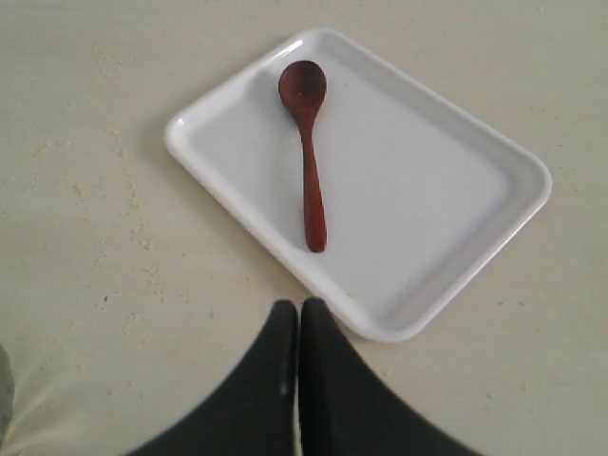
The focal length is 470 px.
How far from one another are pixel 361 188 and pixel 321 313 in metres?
0.263

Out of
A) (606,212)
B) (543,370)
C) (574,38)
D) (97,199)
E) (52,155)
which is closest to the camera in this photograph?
(543,370)

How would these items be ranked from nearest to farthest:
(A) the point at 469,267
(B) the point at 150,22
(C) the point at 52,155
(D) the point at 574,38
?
(A) the point at 469,267 → (C) the point at 52,155 → (D) the point at 574,38 → (B) the point at 150,22

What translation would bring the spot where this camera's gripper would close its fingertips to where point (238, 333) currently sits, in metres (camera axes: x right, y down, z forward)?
(-0.041, 0.051, 0.191)

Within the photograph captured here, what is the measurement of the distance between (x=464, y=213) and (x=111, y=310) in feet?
0.855

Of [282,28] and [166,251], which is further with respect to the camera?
[282,28]

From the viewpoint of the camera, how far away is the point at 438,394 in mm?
284

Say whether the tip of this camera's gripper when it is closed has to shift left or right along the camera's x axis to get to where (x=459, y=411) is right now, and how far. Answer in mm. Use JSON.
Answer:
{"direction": "right", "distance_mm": 93}

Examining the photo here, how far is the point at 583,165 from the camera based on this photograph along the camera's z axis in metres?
0.363

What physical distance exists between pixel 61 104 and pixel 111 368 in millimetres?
258

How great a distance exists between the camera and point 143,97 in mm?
433

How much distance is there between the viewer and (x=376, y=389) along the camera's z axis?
77mm

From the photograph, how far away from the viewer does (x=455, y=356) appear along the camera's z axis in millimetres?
295

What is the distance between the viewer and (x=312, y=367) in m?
0.086

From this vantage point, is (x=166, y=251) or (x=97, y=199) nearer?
(x=166, y=251)

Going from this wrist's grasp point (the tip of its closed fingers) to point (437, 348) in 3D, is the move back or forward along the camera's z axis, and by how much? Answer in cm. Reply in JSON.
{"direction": "forward", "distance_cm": 17.8}

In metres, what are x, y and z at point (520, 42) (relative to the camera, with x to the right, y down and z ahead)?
(0.202, -0.154, 0.437)

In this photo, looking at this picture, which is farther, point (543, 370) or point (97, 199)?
point (97, 199)

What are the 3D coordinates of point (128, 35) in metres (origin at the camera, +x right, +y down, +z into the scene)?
(-0.176, -0.176, 0.480)

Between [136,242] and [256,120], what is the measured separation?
144 millimetres

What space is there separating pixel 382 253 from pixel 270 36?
0.844 ft

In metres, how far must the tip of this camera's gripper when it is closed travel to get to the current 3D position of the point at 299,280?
0.208

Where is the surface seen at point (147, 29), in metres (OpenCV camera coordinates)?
(-0.158, -0.183, 0.483)

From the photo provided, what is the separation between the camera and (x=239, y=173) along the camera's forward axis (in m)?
0.377

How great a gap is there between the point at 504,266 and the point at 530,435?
10.5cm

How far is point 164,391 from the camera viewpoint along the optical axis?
0.969 ft

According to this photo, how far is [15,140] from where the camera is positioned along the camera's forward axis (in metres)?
0.416
